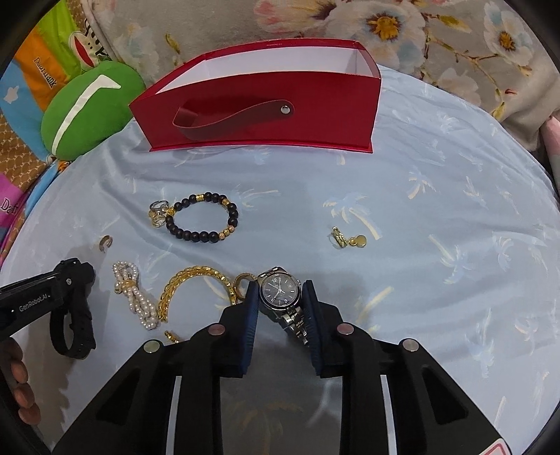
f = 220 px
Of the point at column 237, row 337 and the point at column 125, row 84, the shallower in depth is the point at column 237, row 337.
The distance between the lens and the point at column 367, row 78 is 14.7 cm.
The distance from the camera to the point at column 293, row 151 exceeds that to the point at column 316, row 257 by 7.9 cm.
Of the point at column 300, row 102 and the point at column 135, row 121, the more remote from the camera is the point at column 135, row 121.
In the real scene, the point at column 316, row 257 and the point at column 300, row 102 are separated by 15.4 cm, point to point.
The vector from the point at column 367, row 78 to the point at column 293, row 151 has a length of 11.5 cm.
